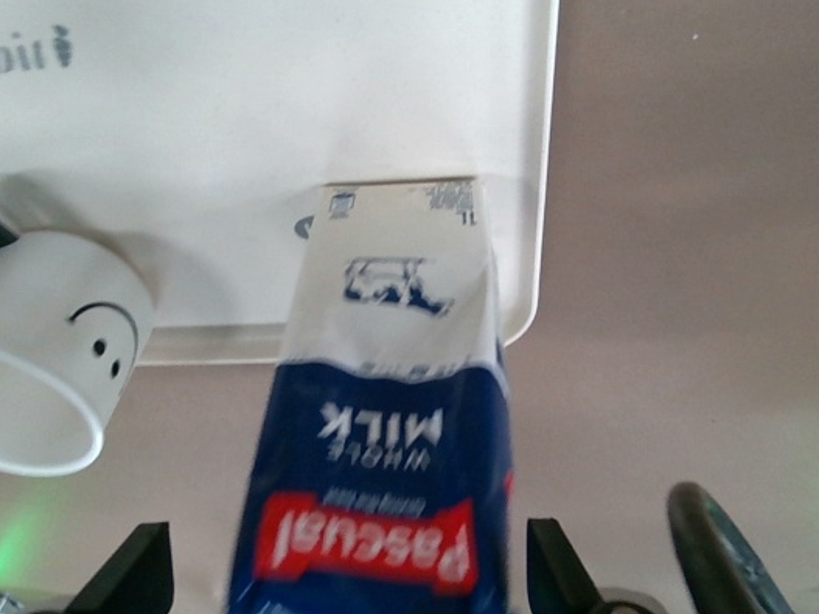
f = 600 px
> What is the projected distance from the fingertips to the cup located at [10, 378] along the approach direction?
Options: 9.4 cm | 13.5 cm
13.5 cm
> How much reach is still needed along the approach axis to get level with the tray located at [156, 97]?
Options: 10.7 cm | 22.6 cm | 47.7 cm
10.7 cm
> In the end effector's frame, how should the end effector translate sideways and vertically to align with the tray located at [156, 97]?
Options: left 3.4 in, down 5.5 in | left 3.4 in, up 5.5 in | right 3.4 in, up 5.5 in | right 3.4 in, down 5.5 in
left 3.4 in, up 5.5 in
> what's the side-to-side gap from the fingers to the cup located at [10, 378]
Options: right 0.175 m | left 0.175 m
left 0.175 m
